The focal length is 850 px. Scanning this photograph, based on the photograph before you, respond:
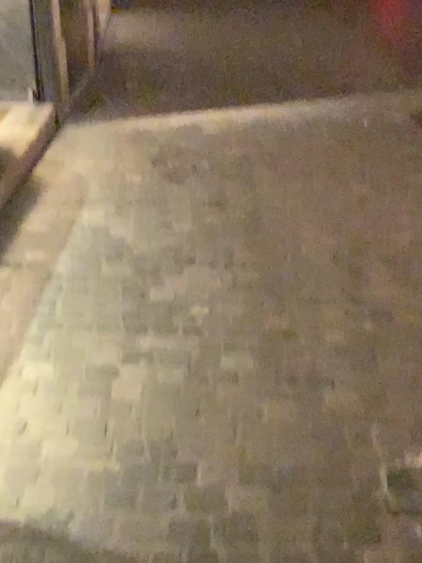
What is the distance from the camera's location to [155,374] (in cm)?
257

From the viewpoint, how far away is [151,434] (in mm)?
2270

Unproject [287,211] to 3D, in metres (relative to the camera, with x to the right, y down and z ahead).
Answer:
(0.36, -0.33, 4.02)

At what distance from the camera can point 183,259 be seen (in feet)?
11.3

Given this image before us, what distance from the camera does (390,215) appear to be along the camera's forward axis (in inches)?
159

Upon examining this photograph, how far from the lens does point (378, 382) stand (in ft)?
8.47

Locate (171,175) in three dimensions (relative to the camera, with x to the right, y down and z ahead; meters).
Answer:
(-0.20, -0.54, 4.43)

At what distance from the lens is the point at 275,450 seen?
2.23 metres

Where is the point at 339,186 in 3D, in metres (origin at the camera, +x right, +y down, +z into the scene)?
(0.66, -0.48, 4.39)

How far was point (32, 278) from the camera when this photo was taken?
318 cm

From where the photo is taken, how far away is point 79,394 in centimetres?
244

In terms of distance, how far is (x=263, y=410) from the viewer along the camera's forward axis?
2409mm

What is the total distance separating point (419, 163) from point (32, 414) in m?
3.20
